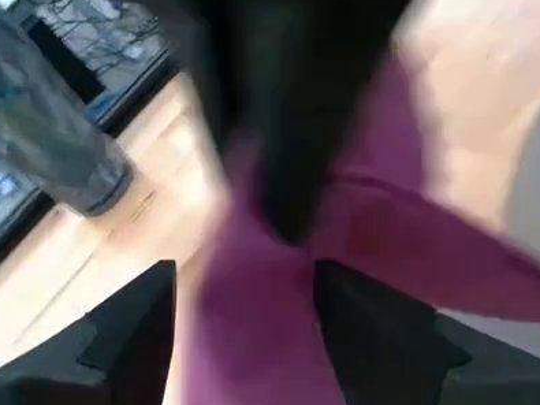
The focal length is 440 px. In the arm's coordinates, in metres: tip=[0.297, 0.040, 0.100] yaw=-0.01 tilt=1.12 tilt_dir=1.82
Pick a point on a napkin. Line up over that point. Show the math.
Napkin: at (244, 320)
Spot straight below the gripper: (246, 279)
Error right in the image ≈ -0.005 m
Error up in the image ≈ -0.007 m
Image right, in the arm's axes = (cos(yaw), sin(yaw)) = (cos(-0.01), sin(-0.01)) = (1.000, -0.010)
Image up, in the arm's axes = (-sin(yaw), cos(yaw)) = (0.010, 1.000)
Move = error right · image right + error up · image up = -0.005 · (1.000, -0.010) + (-0.007) · (0.010, 1.000) = (-0.005, -0.007) m
Target = tip + move = (0.297, 0.040) + (-0.005, -0.007) = (0.292, 0.033) m
Length of the move = √((-0.005)² + (-0.007)²) = 0.009 m
Lined up already (within 0.02 m)? 0.009 < 0.02, so yes
